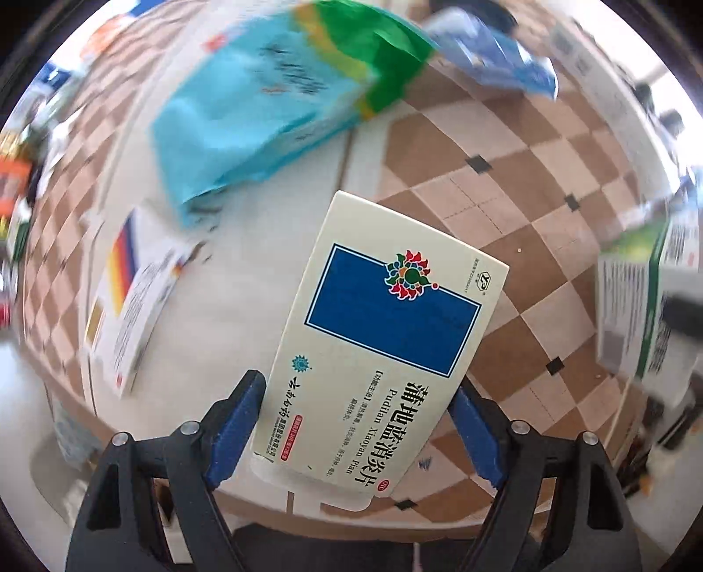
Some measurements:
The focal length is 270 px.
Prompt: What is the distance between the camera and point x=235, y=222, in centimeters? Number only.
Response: 16.7

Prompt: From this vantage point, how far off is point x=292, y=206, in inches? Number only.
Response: 6.5

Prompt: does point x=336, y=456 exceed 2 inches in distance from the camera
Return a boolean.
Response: True

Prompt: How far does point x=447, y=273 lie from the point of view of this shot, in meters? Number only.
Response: 0.093

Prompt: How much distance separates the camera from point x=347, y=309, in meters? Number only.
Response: 0.095

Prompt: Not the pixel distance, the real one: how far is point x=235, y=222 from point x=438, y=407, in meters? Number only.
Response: 0.164

